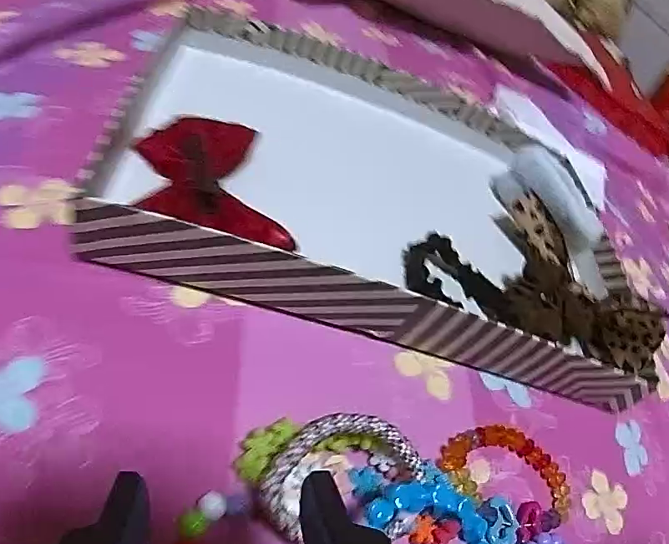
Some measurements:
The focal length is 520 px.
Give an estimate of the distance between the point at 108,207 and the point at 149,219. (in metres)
0.016 meters
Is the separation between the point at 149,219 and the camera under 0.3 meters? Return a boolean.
true
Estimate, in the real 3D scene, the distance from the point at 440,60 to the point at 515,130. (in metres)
0.197 meters
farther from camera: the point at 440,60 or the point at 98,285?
the point at 440,60
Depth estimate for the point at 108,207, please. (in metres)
0.179 meters
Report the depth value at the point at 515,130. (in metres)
0.402 meters
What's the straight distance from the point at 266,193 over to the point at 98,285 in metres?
0.107 meters
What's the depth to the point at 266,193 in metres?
0.272 meters
